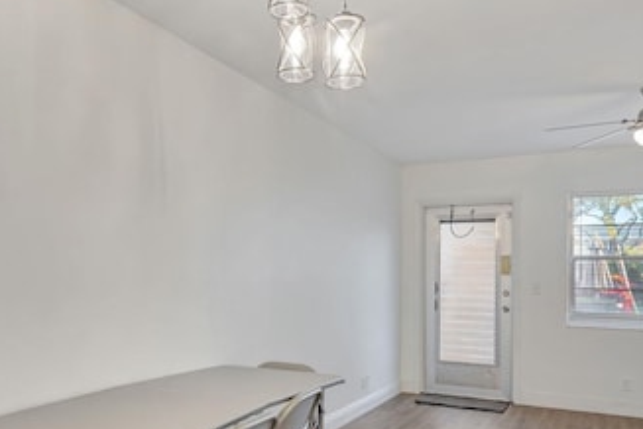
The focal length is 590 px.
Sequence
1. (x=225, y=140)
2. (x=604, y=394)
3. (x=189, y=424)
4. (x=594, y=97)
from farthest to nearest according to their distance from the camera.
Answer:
(x=604, y=394)
(x=594, y=97)
(x=225, y=140)
(x=189, y=424)

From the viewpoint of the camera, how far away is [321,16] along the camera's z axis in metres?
2.93

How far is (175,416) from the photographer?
6.75 ft

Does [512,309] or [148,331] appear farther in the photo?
[512,309]

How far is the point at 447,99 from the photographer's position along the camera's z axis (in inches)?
171

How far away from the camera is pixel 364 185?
563 centimetres

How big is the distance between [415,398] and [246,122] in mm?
3706

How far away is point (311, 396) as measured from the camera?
8.18ft

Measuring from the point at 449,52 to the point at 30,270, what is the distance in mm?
2485

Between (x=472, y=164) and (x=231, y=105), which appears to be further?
(x=472, y=164)

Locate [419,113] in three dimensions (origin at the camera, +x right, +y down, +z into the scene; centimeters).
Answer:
(71, -74, 467)

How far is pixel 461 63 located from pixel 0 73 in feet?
8.29

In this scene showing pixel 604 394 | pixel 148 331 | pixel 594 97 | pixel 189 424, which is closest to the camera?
pixel 189 424

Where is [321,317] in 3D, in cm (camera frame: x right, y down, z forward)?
(-1, 81, 457)

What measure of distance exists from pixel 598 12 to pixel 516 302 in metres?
3.73

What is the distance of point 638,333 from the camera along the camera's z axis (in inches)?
227

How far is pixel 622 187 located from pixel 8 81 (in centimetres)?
549

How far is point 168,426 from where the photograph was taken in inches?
75.7

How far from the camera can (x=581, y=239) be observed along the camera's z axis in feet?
20.1

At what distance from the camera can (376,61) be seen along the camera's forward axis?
11.7ft

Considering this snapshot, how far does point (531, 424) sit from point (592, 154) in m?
2.60

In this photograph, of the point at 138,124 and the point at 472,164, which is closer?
the point at 138,124

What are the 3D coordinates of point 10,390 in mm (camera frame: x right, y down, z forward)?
(-1172, 660, 2024)
